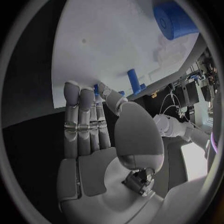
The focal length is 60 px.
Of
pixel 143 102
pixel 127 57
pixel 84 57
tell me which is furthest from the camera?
pixel 143 102

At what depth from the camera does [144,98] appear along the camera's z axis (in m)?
2.755

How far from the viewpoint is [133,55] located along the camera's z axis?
0.278ft

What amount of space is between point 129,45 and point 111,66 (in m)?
0.044

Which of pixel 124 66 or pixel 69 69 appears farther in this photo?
pixel 124 66

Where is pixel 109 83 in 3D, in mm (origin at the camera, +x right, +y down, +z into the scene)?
(-2, -59, 158)

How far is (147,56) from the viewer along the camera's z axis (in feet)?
0.297

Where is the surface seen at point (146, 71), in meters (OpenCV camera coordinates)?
(0.102, -0.091, 0.146)

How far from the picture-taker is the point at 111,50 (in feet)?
0.222

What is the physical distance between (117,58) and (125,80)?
0.090 metres

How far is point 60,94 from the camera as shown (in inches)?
4.28

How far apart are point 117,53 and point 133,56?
0.032 meters

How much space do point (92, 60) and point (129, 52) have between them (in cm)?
5.6

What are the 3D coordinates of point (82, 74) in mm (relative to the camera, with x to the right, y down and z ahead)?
(-46, -49, 91)

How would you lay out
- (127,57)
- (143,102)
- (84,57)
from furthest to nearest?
(143,102) > (127,57) > (84,57)

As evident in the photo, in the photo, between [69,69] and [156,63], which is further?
[156,63]

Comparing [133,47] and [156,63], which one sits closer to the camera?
[133,47]

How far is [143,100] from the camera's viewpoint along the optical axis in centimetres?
271.4

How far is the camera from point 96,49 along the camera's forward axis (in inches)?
2.38

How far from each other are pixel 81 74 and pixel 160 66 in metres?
0.207

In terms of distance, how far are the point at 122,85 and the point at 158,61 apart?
12.2 centimetres

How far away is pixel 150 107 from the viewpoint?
2603 millimetres

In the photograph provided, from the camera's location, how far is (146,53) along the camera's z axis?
8.2 centimetres
